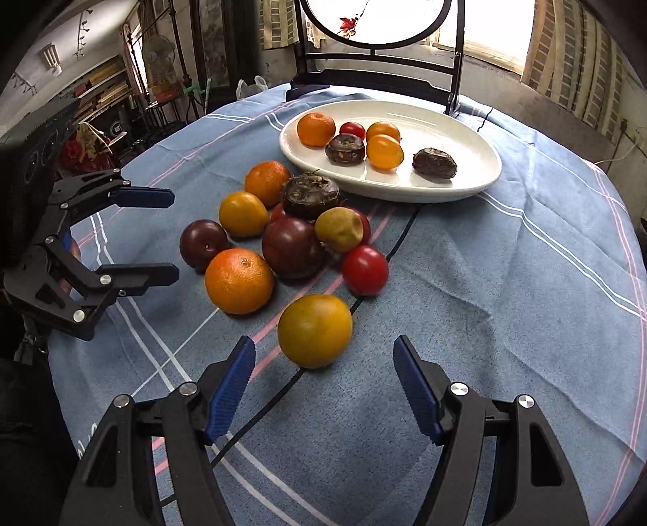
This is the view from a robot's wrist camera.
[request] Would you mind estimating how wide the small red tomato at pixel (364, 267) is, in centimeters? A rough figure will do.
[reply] 3 centimeters
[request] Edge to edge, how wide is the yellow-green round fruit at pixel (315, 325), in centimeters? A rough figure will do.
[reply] 4 centimeters
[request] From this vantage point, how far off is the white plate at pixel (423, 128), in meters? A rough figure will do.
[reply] 0.29 meters
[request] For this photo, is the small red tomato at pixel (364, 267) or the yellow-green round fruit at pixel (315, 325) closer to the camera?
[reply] the yellow-green round fruit
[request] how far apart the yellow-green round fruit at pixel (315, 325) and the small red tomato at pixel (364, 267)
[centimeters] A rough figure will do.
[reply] 5 centimeters
